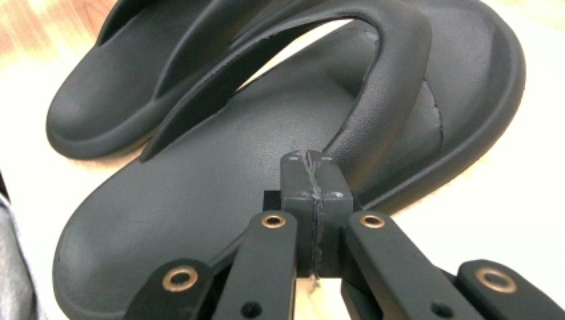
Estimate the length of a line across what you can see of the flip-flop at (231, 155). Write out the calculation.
Actual size ≈ 27.8 cm
Edges: (66, 225), (514, 37)
Size in pixels = √((514 - 66)² + (225 - 37)²) = 486 px
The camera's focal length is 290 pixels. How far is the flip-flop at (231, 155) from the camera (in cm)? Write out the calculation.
Distance = focal length · actual size / size in pixels = 290 · 27.8 / 486 = 16.6 cm
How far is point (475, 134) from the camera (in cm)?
13.2
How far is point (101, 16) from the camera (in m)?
0.271
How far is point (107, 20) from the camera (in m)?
0.205
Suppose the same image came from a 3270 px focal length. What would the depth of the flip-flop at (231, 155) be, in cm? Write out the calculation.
Distance = focal length · actual size / size in pixels = 3270 · 27.8 / 486 = 187.0 cm
